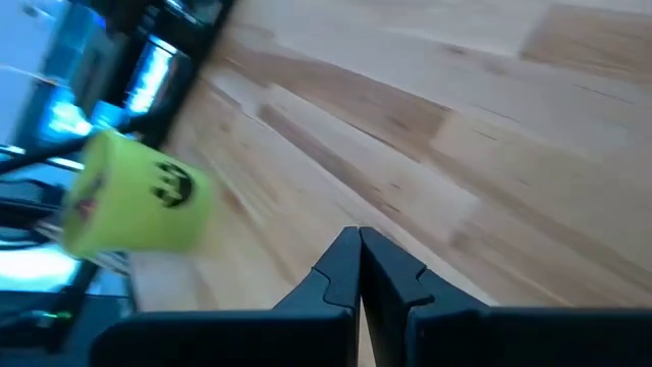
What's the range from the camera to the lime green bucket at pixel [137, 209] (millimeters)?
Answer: Looks like 344 millimeters.
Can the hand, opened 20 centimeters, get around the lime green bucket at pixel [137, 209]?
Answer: Yes.
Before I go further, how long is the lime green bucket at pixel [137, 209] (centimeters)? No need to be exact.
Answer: It comes to about 17 centimeters.
